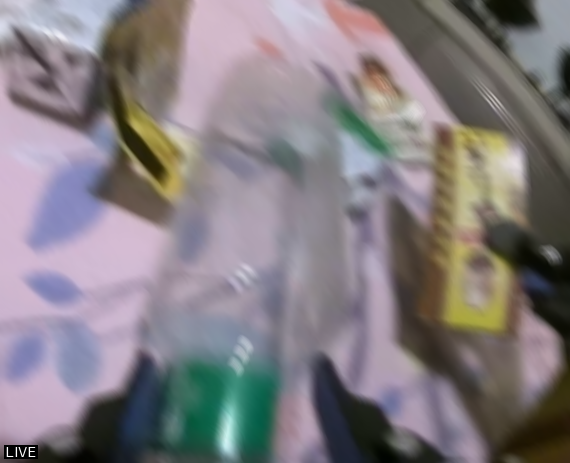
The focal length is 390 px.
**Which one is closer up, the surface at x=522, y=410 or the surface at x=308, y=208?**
The surface at x=308, y=208, it seems.

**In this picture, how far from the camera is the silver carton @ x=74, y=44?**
About 13.4 centimetres.

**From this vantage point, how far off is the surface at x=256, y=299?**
Maybe 10.1 centimetres.

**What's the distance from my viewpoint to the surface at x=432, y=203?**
Around 22.0 centimetres.

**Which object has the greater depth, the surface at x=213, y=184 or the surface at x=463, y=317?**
The surface at x=463, y=317 is farther.

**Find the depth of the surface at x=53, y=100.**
About 15.5 centimetres from the camera.

